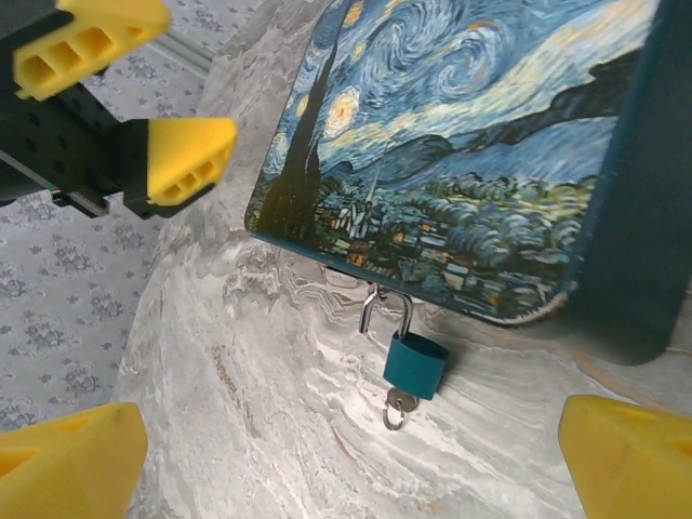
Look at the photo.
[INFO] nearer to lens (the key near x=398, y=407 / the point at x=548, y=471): The point at x=548, y=471
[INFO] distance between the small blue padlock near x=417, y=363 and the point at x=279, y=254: 19 cm
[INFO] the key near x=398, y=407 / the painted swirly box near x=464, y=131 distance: 14 cm
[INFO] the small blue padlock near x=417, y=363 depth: 17 cm
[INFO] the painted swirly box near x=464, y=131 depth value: 12 cm
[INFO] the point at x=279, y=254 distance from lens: 34 cm
